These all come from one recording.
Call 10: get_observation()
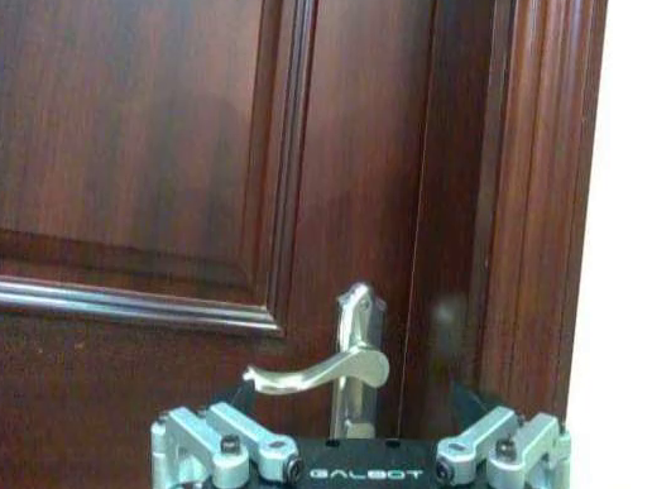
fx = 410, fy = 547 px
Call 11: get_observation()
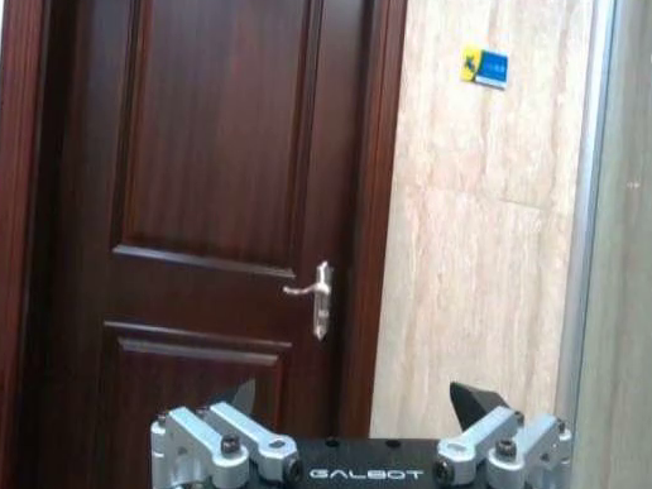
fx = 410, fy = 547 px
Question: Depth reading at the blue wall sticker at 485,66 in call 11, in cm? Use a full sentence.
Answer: The image puts the blue wall sticker at 485,66 in call 11 at a depth of 101.1cm.

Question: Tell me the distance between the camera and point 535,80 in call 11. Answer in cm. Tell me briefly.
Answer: Measured from the camera, point 535,80 in call 11 is 103.3cm away.

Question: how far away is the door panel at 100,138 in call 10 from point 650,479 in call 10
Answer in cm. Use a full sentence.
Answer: A straight line from point 650,479 in call 10 to the door panel at 100,138 in call 10 would be 49.3cm long.

